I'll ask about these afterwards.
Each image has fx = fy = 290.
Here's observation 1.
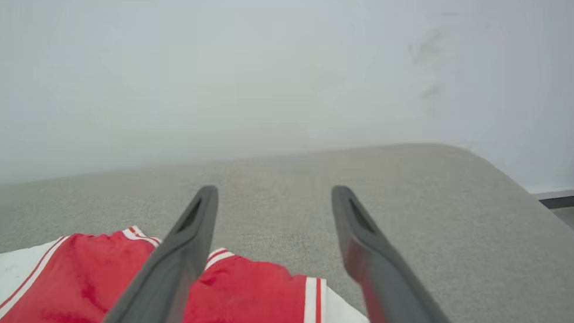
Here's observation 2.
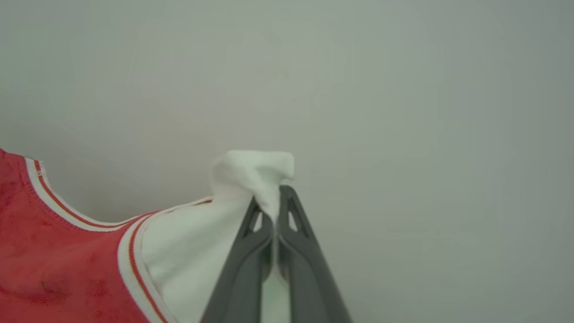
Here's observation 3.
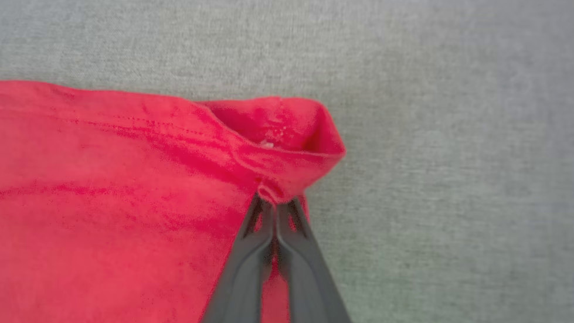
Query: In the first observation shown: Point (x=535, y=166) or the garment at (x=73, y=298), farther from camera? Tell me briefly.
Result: Farther: point (x=535, y=166)
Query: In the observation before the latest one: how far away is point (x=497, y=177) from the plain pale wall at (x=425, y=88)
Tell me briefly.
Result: approx 12.2 cm
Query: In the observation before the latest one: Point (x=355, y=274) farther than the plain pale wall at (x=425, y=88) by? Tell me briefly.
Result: Something like 10.9 cm.
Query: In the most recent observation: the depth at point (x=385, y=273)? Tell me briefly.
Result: 12.1 cm.
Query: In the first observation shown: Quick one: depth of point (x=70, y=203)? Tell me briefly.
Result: Close to 37.5 cm.
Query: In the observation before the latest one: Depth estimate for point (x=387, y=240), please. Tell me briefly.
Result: Close to 33.6 cm.
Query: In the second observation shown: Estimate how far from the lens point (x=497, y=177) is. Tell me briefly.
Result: Roughly 28.6 cm.
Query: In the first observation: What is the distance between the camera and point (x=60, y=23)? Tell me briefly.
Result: Maybe 50.0 cm.
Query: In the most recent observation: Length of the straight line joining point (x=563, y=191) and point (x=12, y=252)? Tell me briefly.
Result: Somewhere around 25.2 cm.
